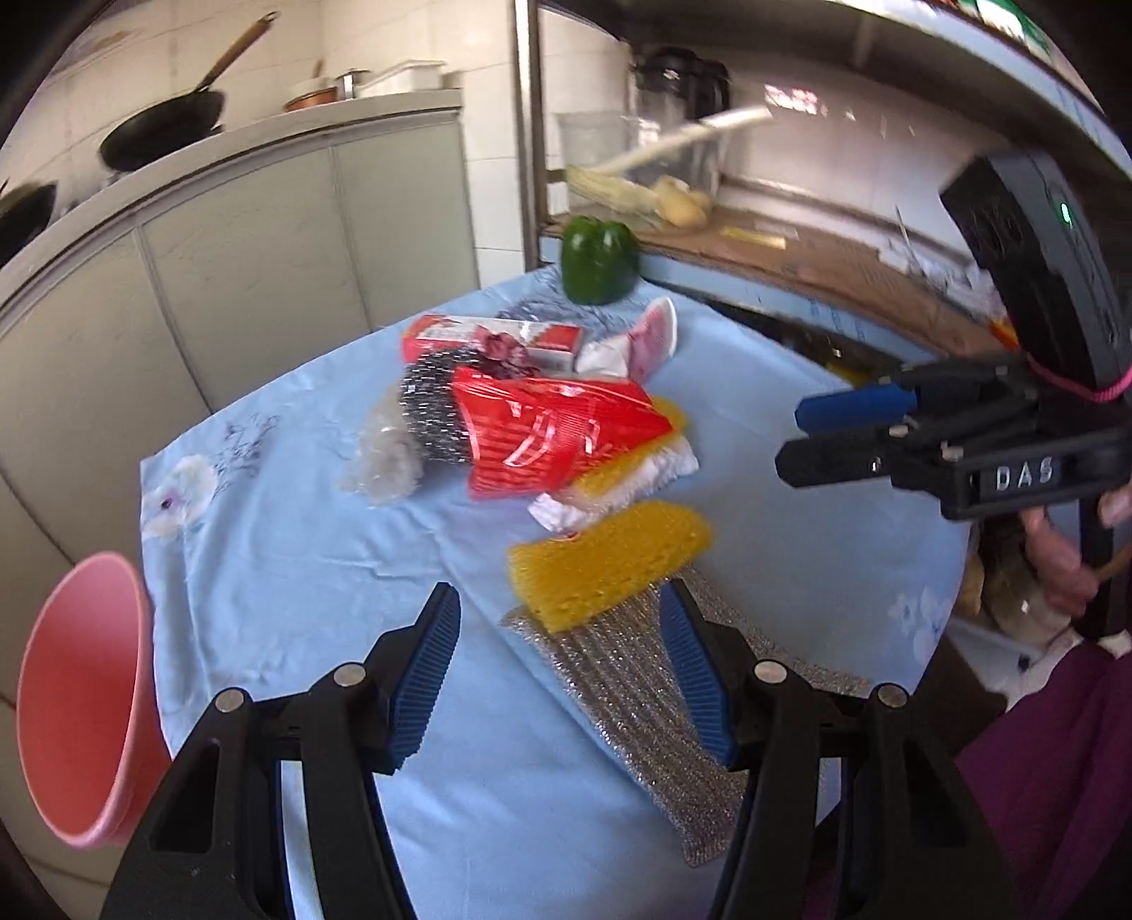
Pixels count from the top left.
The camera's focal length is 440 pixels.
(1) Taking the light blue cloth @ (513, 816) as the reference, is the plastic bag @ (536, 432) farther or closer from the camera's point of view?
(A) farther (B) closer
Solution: (A) farther
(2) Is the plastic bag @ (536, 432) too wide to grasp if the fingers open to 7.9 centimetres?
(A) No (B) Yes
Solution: (A) No
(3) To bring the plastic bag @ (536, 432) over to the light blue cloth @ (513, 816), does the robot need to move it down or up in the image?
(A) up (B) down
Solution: (B) down
